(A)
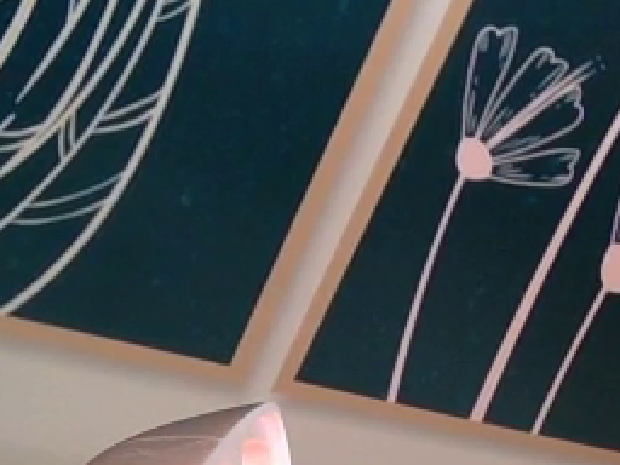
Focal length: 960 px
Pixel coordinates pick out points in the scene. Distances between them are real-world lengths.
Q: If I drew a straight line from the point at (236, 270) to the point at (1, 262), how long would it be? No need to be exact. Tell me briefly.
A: 5 in
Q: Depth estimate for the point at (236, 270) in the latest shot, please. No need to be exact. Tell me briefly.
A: Estimated at 21 in.
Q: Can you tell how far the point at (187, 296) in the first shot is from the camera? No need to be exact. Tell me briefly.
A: 21 in.
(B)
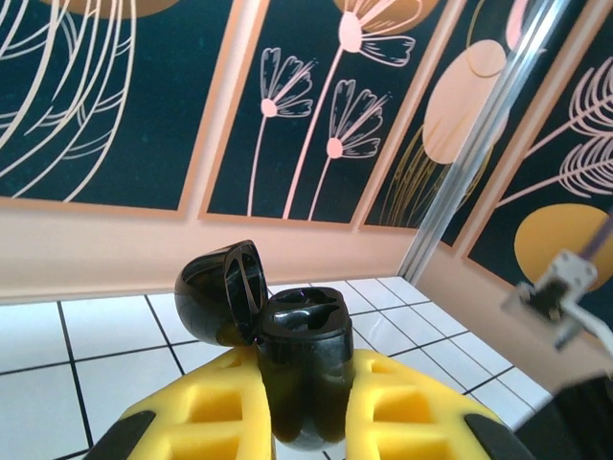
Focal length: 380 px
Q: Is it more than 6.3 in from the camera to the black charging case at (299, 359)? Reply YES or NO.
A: NO
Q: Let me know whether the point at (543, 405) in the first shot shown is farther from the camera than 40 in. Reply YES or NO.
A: NO
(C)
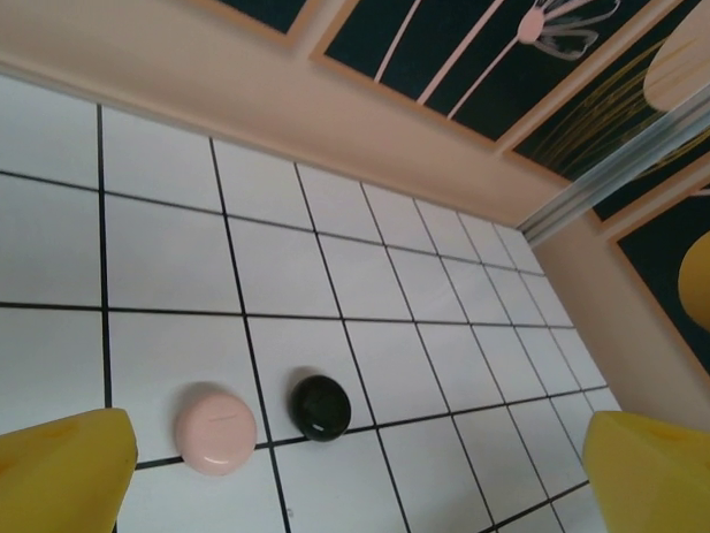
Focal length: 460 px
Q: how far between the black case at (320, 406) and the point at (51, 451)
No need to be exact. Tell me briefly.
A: ~11 in
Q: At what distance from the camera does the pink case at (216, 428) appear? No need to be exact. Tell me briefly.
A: About 11 in from the camera.
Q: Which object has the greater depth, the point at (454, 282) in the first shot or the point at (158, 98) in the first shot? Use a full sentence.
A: I'd go with the point at (454, 282) in the first shot.
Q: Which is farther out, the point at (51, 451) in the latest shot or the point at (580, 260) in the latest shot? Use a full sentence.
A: My answer is the point at (580, 260) in the latest shot.
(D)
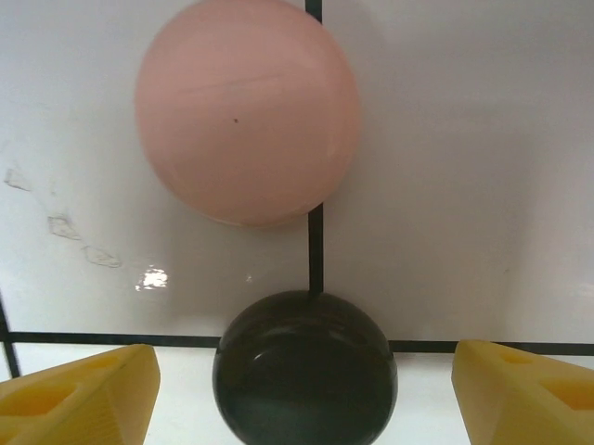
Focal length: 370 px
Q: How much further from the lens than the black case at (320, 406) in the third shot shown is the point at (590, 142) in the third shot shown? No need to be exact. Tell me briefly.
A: Estimated 15 in.
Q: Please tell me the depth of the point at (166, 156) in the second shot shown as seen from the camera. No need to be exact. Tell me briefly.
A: It's about 18 in away.
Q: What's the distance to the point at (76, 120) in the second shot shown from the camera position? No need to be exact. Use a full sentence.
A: The camera is 16 in from the point at (76, 120) in the second shot shown.
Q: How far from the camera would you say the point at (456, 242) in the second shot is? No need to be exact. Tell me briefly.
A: About 35 in.
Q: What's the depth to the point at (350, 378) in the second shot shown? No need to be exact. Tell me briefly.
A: About 3 in from the camera.
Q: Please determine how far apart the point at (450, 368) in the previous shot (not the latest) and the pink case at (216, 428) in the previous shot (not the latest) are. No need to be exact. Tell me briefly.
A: It comes to 11 in.
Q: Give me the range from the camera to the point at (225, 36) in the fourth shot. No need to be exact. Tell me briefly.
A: Maybe 3 in.
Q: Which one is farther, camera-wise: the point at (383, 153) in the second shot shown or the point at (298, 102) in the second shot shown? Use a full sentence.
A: I think the point at (383, 153) in the second shot shown.
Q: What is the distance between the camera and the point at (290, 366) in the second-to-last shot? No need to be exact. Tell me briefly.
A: Roughly 14 in.
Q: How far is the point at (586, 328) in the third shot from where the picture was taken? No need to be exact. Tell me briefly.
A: It's 31 in away.
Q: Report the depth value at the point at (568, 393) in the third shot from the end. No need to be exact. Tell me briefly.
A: It's about 8 in away.
